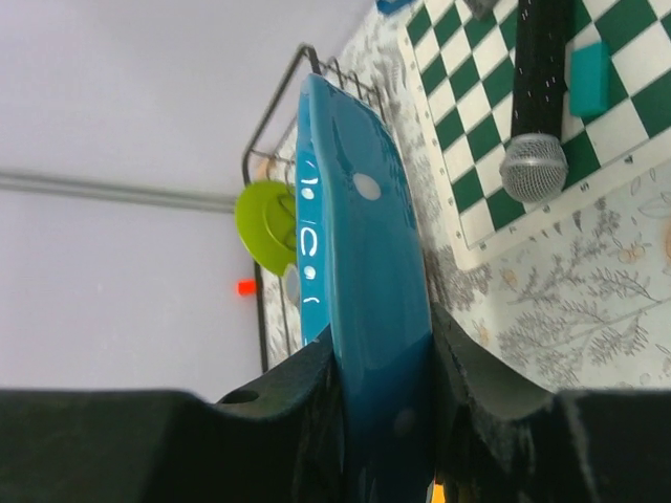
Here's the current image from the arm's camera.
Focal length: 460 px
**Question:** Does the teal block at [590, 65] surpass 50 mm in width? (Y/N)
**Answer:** N

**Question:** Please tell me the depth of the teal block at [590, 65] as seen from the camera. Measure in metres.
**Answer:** 0.333

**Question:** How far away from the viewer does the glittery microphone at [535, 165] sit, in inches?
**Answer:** 13.0

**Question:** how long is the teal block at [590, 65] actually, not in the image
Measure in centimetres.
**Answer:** 5.2

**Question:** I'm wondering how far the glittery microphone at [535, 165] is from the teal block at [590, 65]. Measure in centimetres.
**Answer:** 8.5

